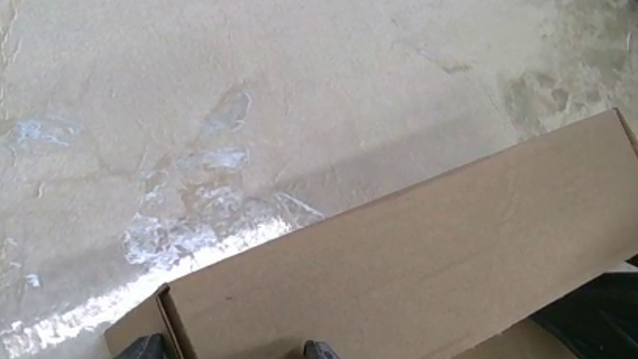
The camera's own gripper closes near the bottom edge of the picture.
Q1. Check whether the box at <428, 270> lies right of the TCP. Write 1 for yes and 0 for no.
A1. 1

